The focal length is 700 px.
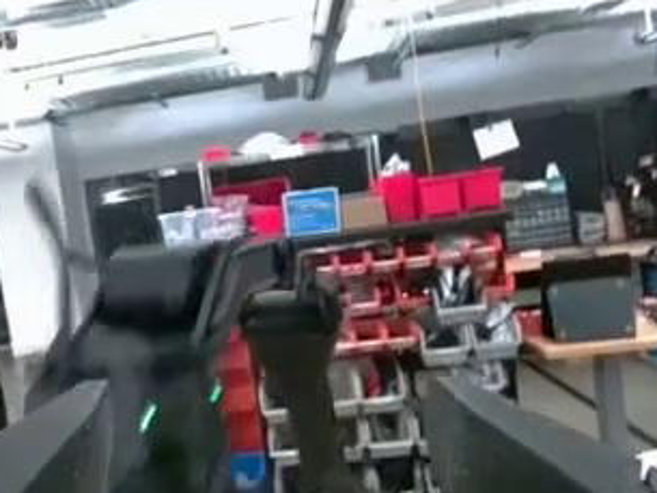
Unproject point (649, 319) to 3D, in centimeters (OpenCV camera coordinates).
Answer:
(109.0, 26.2, 263.9)

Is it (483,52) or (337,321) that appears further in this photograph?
(483,52)

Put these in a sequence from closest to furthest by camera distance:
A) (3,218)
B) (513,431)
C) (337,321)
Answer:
(513,431) → (337,321) → (3,218)

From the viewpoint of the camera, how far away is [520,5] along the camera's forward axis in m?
5.30

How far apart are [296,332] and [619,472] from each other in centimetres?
53.2

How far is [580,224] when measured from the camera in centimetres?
543.1

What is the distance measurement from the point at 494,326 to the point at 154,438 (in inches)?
88.15

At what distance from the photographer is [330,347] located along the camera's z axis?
2.022 ft

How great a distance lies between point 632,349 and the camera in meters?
2.44

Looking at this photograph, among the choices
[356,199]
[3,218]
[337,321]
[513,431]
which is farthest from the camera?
[3,218]

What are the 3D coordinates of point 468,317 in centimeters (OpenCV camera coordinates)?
(45.9, 24.6, 248.2)

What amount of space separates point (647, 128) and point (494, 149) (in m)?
1.08

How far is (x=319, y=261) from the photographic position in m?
2.50

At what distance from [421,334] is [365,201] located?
505 millimetres

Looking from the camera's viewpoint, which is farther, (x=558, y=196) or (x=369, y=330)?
(x=558, y=196)

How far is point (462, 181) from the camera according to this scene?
8.299 ft

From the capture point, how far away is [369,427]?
253.3 cm

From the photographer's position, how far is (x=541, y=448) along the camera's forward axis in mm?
82

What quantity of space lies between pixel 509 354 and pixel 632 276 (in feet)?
1.51

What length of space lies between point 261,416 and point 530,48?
12.731 feet

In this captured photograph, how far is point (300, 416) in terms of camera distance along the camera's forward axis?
0.64 meters

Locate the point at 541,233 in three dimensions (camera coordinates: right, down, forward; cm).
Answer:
(149.7, -8.0, 540.3)

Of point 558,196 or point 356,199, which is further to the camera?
point 558,196
